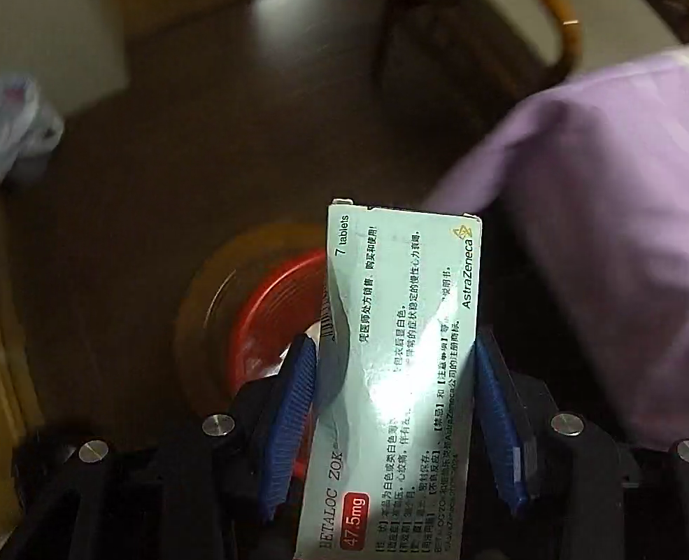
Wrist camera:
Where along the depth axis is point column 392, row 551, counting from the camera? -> 108 mm.
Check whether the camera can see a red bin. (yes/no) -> yes
